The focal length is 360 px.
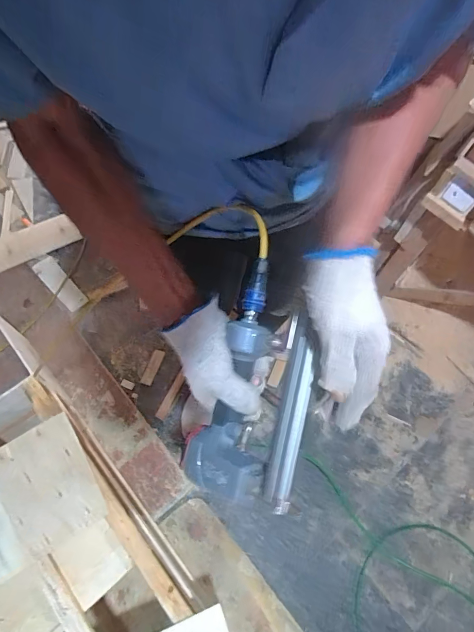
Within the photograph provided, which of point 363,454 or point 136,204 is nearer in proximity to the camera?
point 136,204

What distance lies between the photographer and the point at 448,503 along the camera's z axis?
1077 millimetres

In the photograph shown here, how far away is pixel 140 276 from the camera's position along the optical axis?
0.40 metres

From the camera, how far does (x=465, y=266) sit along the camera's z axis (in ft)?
4.30

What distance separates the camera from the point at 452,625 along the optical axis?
0.92 metres

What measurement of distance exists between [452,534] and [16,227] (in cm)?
182.4

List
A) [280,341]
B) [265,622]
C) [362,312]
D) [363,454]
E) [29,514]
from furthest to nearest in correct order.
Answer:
1. [363,454]
2. [265,622]
3. [29,514]
4. [280,341]
5. [362,312]

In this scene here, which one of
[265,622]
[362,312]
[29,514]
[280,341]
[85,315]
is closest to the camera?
[362,312]

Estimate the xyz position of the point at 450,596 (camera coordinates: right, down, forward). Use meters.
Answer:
(0.579, 0.764, 0.955)

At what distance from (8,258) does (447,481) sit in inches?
66.60

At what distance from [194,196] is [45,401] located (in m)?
0.66

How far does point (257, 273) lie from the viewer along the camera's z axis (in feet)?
1.40

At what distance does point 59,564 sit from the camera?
70.6 centimetres

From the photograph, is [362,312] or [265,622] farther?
[265,622]

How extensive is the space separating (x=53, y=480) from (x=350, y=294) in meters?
0.77

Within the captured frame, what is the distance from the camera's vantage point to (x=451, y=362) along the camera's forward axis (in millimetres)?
1279

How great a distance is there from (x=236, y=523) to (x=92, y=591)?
0.44 meters

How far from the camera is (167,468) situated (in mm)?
1078

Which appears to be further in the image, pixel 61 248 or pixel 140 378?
pixel 61 248

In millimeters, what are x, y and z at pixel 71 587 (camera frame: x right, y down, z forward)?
(-330, 539, 696)

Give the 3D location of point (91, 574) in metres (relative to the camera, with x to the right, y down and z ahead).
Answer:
(-0.297, 0.525, 0.712)

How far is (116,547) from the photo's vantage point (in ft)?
2.41

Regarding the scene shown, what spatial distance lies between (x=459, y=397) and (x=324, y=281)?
3.863 ft
